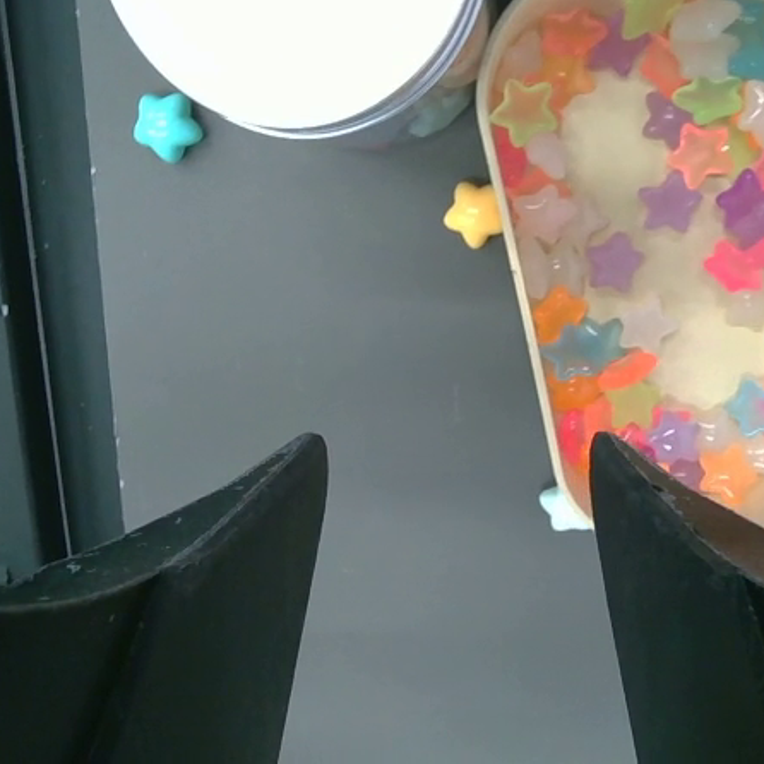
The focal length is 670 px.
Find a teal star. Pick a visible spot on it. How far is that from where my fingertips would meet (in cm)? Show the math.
Where the fingertips would meet: pixel (457, 449), depth ≈ 14.9 cm
Teal star: pixel (168, 129), depth ≈ 23.9 cm
Forward = object depth − fingertip depth = 23.9 − 14.9 = 9.0 cm
Right of the fingertips ≈ -10.6 cm
Down from the fingertips ≈ -10.2 cm
Straight-line distance = √(forward² + right² + down²) = √(9.0² + (-10.6)² + (-10.2)²) = 17.2 cm
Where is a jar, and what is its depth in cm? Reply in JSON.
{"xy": [346, 43], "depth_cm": 14.2}
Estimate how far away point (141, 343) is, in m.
0.271
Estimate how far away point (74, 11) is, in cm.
24.4
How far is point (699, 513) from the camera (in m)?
0.098
